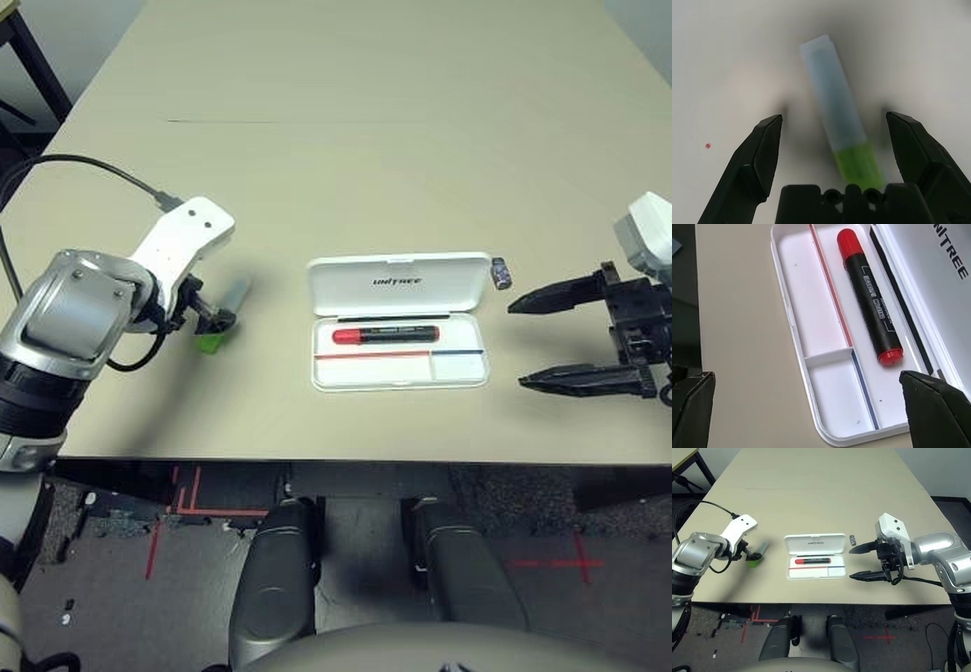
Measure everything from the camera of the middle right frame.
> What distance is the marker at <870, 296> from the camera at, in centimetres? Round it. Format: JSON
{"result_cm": 24}
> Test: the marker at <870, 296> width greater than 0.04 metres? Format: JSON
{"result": false}
